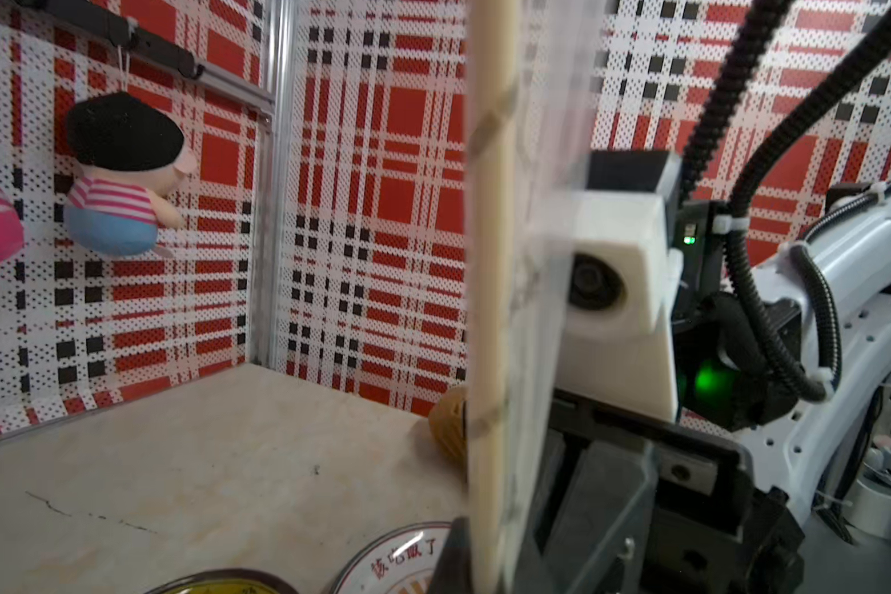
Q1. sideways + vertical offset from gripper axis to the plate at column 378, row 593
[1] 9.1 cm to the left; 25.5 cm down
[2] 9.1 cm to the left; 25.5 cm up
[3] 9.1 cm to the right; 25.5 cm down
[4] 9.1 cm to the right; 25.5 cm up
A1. 1

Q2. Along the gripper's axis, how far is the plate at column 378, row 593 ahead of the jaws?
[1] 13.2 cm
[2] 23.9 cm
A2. 1

